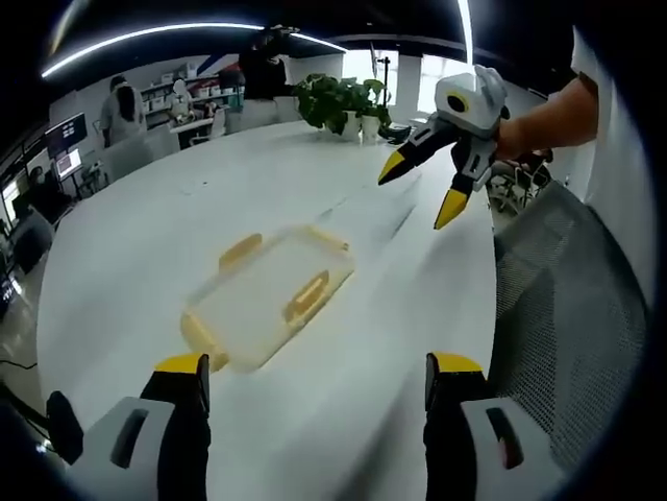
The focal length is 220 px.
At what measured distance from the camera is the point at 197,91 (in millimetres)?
3475

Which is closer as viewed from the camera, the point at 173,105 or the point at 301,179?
the point at 301,179

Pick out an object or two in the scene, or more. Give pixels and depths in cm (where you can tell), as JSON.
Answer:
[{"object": "clear plastic food container", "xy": [269, 299]}, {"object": "white tabletop", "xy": [125, 252]}, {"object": "potted plant", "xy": [335, 100], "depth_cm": 64.5}]

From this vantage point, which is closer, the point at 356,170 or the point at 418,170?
the point at 356,170

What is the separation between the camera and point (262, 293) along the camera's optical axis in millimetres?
220

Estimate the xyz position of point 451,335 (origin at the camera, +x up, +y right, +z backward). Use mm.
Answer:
(-82, 124, -184)

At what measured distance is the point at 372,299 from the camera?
221 mm

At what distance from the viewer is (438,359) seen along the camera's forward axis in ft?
0.307

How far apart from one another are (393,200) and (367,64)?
5981 mm

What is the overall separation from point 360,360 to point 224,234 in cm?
24.9

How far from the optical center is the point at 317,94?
64.8 centimetres

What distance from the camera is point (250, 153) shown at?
2.104 feet

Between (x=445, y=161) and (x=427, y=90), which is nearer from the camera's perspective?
(x=445, y=161)

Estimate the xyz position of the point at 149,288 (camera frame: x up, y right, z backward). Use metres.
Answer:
(-0.045, -0.225, -0.210)

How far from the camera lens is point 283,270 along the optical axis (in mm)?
246

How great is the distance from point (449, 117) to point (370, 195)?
22.3 cm

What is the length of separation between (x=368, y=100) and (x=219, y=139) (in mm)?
745

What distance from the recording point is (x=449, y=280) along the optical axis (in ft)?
0.797
